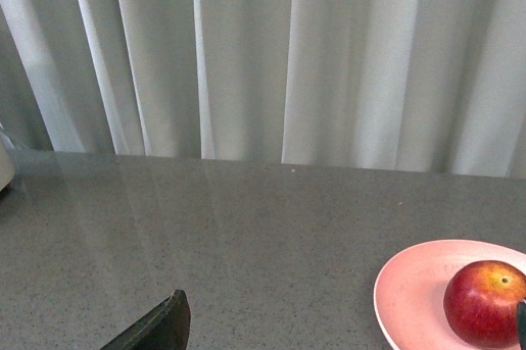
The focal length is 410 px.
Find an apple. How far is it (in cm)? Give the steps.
Position in the image: (483, 293)
Endpoints: (471, 344), (501, 262)
Span in the image = √((501 − 471)² + (344 − 262)²) = 87 px
Real span ≈ 8.0 cm
Distance = focal length × real span / span in the image = 410 × 8.0 / 87 = 37.7 cm
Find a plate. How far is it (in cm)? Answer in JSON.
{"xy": [420, 339], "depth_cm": 39.3}
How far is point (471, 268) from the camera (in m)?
0.377
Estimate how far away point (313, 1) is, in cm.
58.1
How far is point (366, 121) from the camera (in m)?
0.697
